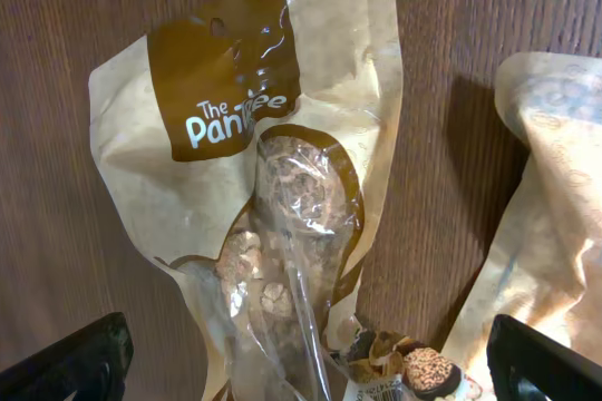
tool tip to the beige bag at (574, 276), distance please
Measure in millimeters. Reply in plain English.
The beige bag at (574, 276) sits 99 mm from the gripper's fingertips.
